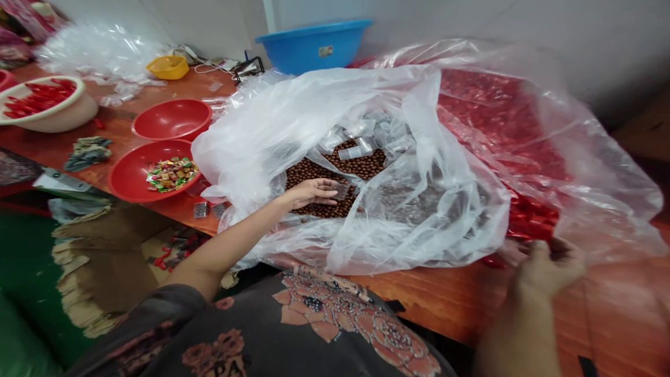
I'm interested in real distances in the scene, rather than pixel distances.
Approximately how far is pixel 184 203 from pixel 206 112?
41.9cm

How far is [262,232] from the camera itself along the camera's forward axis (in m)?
0.335

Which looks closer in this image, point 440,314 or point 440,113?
point 440,314

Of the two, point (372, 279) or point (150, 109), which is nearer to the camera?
point (372, 279)

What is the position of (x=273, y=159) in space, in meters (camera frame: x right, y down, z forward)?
(-0.124, -0.076, 0.343)

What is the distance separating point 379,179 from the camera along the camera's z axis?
0.421m

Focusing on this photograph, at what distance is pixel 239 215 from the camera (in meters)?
0.363

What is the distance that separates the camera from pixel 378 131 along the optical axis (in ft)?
1.546

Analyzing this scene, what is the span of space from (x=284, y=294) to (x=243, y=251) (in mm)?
145

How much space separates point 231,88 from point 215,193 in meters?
0.683

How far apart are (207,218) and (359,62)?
2.533 ft

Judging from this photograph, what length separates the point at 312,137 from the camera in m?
0.381

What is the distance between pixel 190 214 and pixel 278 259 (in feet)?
0.933

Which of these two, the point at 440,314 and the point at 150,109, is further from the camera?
the point at 150,109

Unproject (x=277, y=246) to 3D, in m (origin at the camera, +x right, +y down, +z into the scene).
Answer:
(-0.121, 0.157, 0.357)

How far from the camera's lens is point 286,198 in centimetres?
34.8

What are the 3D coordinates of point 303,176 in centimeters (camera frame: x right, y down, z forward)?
(-8.9, -4.4, 47.8)

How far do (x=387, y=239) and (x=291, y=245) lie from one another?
0.612ft

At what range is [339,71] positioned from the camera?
0.333 meters

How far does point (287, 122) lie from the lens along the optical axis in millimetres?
324

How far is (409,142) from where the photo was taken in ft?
1.550
